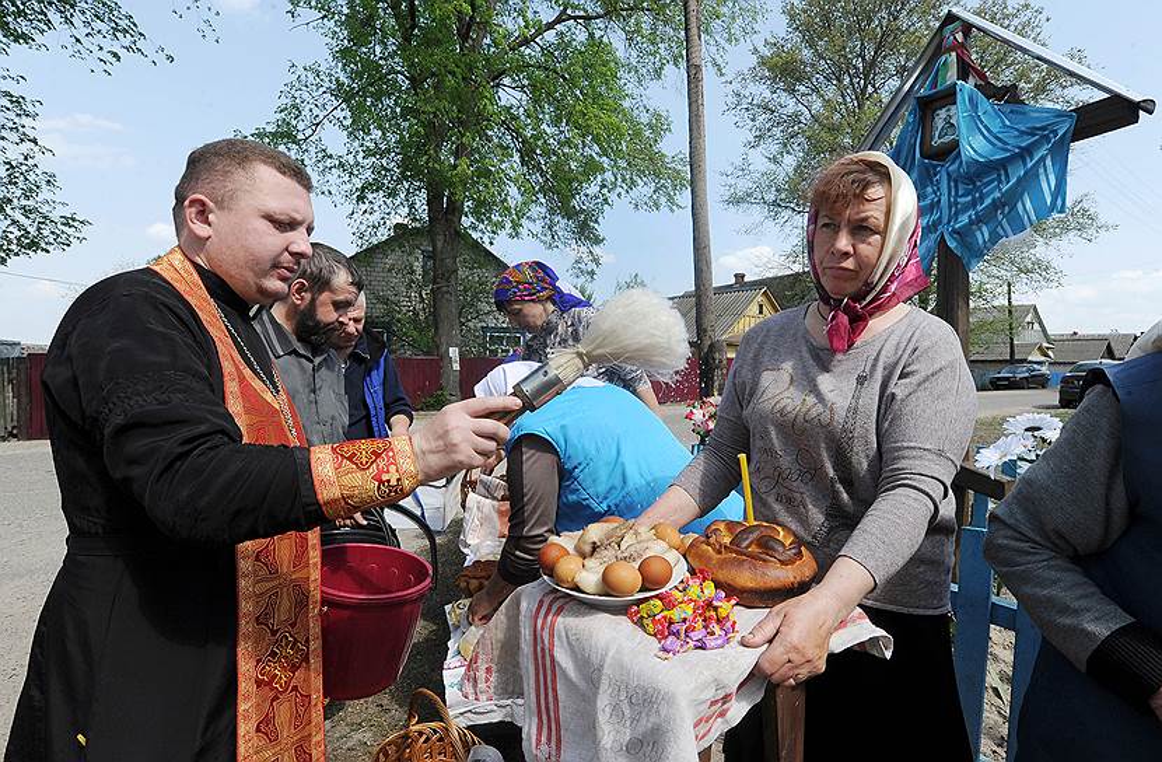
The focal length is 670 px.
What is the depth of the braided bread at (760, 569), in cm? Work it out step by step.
Opposite edges: (688, 562), (817, 562)
Physical size ≈ 28.3 cm
Apparent size = 817 - 688 = 129 px
Depth = focal length × physical size / apparent size = 670 × 28.3 / 129 = 147.0 cm
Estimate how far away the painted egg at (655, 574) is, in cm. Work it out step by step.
Opposite edges: (655, 554), (655, 590)
Physical size ≈ 7.6 cm
Apparent size = 590 - 554 = 36 px
Depth = focal length × physical size / apparent size = 670 × 7.6 / 36 = 141.4 cm
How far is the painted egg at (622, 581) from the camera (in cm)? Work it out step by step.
Opposite edges: (601, 578), (642, 578)
Physical size ≈ 8.7 cm
Apparent size = 642 - 601 = 41 px
Depth = focal length × physical size / apparent size = 670 × 8.7 / 41 = 142.2 cm
